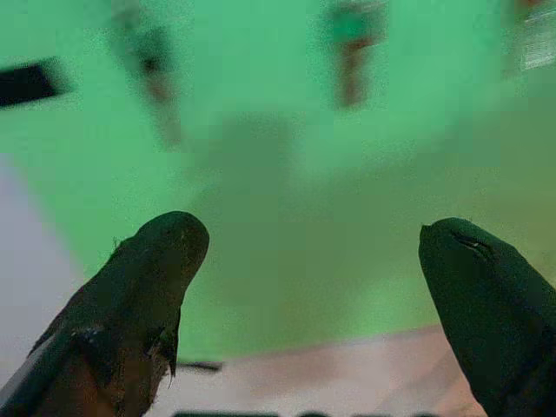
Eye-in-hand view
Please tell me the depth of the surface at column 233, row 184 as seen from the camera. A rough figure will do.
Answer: It's 8 inches away.
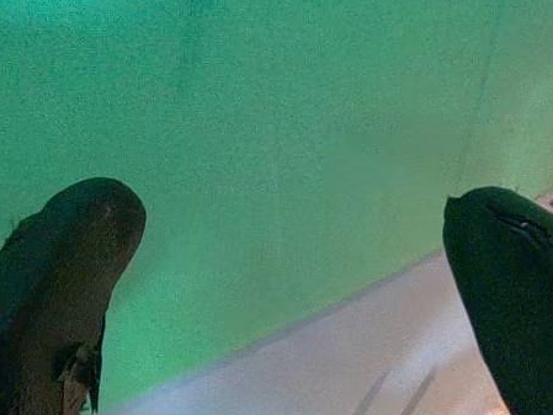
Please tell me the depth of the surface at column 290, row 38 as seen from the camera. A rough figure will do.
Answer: It's 6 inches away.
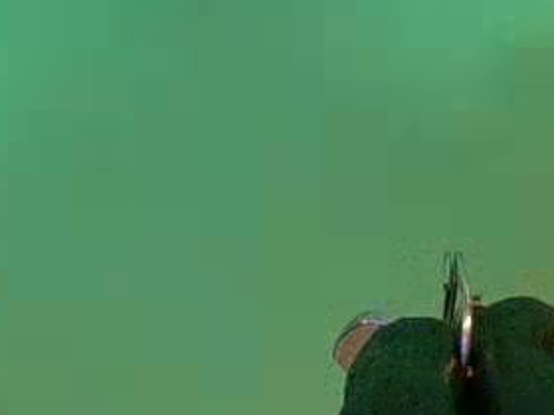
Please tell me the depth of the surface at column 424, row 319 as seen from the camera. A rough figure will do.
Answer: It's 4 inches away.
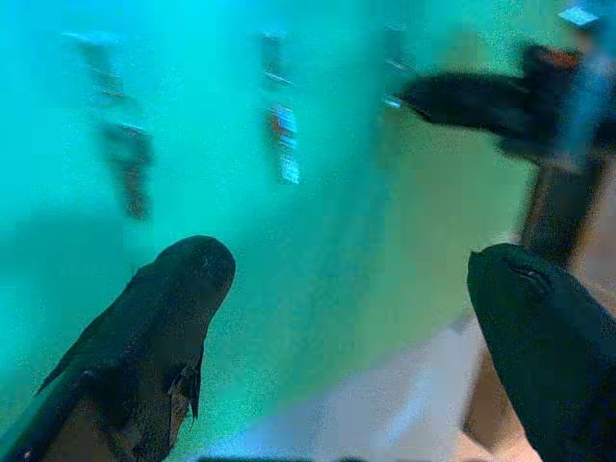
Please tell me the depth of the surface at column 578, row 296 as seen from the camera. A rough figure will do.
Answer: It's 3 inches away.
